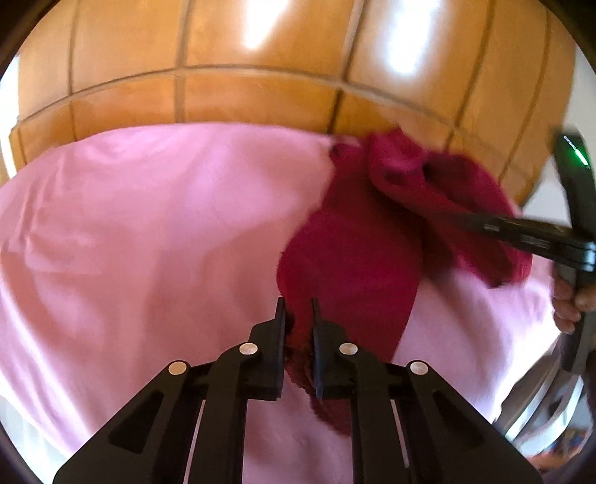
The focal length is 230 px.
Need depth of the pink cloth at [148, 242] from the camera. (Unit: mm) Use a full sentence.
The camera sees the pink cloth at [148, 242] at a depth of 187 mm.
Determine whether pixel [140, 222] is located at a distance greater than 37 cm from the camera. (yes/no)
no
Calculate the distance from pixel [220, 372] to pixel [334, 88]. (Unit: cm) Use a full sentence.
The distance separating pixel [220, 372] and pixel [334, 88] is roughly 59.8 cm.
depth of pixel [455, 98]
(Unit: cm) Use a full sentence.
The camera is separated from pixel [455, 98] by 45.7 cm.
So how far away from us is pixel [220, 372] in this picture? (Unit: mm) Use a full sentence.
Pixel [220, 372] sits 65 mm from the camera.
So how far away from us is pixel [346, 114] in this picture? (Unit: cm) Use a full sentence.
Looking through the camera, pixel [346, 114] is about 50.9 cm away.
